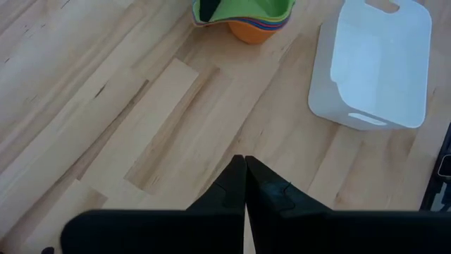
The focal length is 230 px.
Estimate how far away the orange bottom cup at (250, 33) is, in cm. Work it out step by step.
Real span ≈ 5.6 cm
Opposite edges: (230, 29), (268, 38)
Span in pixels = √((268 - 230)² + (38 - 29)²) = 39 px
Distance = focal length · real span / span in pixels = 230 · 5.6 / 39 = 33.0 cm
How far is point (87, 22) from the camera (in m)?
0.306
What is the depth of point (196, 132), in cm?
31.8
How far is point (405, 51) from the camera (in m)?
0.363
